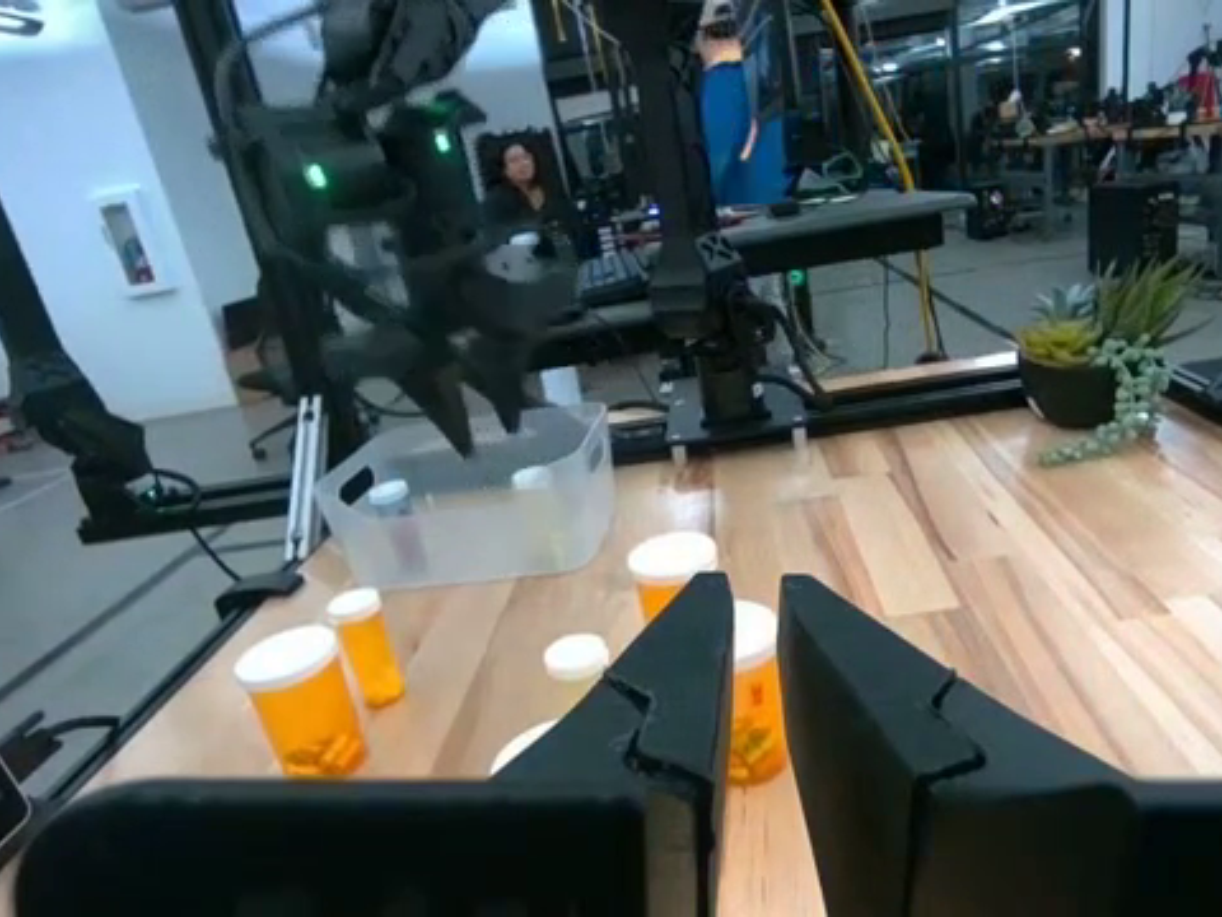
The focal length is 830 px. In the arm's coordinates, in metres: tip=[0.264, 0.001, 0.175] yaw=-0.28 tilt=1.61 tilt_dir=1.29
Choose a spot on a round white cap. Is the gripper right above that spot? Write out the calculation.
Round white cap: pixel (754, 620)
Spot straight below the gripper: below the picture
Gap right in the picture: about 0.000 m
Gap up in the picture: about 0.214 m
Picture right, in the arm's axes = (cos(yaw), sin(yaw)) = (cos(-0.28), sin(-0.28)) = (0.961, -0.276)
Picture up, in the arm's axes = (-sin(yaw), cos(yaw)) = (0.276, 0.961)
Move = gap right * picture right + gap up * picture up = 0.000 * (0.961, -0.276) + 0.214 * (0.276, 0.961) = (0.059, 0.206) m
Goal = tip + move = (0.264, 0.001) + (0.059, 0.206) = (0.323, 0.207) m
Distance to move = sqrt(0.059^2 + 0.206^2) = 0.214 m
Lined up (within 0.02 m)? 0.214 >= 0.02, so no
